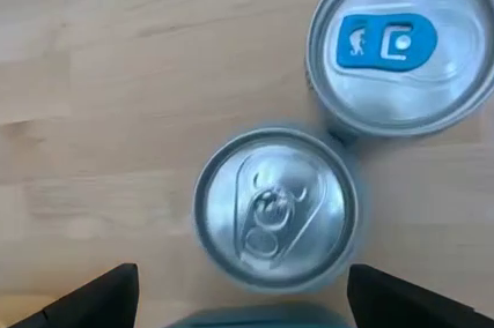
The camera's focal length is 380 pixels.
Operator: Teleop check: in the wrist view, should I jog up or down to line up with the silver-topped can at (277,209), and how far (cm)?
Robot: Up 1.3 centimetres.
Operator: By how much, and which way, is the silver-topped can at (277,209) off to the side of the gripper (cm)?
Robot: Right 1.1 centimetres.
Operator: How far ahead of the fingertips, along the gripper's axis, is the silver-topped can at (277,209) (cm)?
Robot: 1.6 centimetres.
